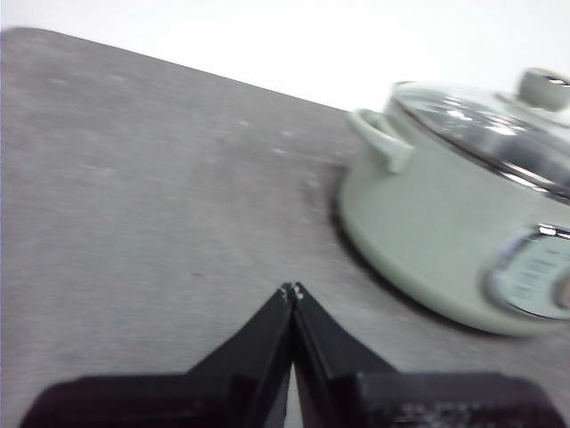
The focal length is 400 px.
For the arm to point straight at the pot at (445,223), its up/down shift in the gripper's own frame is 4.0 centimetres down.
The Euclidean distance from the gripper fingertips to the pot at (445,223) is 20.4 centimetres.
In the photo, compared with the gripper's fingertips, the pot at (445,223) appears higher.
